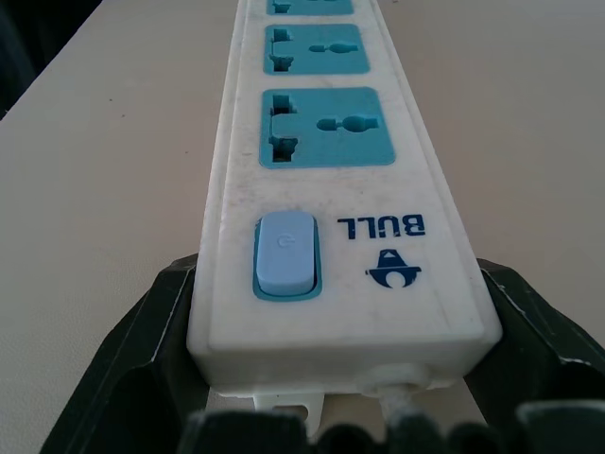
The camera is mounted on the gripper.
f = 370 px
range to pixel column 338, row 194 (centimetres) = 8.2
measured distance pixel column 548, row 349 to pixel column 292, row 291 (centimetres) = 4.2
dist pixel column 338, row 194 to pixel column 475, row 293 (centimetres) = 3.3
